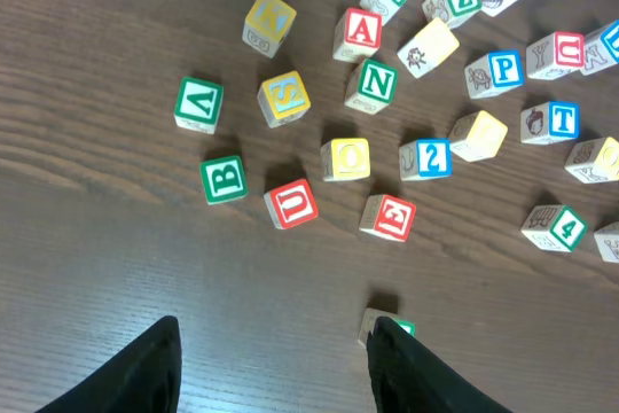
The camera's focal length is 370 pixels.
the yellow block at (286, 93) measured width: 2.9 cm.
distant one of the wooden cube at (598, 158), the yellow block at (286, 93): The wooden cube.
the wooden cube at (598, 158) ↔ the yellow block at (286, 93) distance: 28.3 cm.
